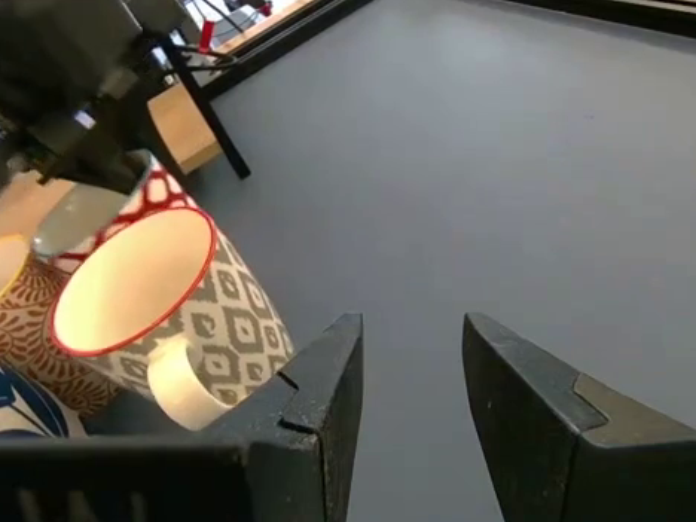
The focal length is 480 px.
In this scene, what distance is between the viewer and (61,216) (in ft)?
0.995

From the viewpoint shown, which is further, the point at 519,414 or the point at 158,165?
the point at 158,165

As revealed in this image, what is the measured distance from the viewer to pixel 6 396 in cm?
24.8

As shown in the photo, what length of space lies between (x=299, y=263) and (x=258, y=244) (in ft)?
0.161

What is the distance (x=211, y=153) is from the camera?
453mm

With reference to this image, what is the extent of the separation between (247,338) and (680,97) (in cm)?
32.4

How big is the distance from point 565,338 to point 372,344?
0.343 feet

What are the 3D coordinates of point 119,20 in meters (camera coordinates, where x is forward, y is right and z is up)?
(0.245, -0.112, 0.119)

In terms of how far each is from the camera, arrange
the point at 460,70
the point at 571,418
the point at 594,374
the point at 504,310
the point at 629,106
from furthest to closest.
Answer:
1. the point at 460,70
2. the point at 629,106
3. the point at 504,310
4. the point at 594,374
5. the point at 571,418

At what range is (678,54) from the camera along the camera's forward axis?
343 millimetres

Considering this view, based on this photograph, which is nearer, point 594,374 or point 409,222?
point 594,374

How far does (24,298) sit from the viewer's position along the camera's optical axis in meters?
0.279

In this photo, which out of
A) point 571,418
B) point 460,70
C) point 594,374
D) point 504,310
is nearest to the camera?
point 571,418

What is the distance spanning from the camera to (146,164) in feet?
0.976

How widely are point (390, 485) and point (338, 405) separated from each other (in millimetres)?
178

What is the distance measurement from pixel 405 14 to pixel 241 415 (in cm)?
59.5

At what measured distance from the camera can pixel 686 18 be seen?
0.348m

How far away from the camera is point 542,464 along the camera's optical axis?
0.068 m

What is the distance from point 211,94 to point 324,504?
61.3 cm

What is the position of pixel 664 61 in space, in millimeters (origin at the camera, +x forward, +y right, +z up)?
(344, 236, 149)

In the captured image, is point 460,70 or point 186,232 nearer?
point 186,232

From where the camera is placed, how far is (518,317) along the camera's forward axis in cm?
25.5

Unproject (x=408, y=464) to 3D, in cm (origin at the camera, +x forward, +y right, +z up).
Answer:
(22.7, 2.9, -9.6)
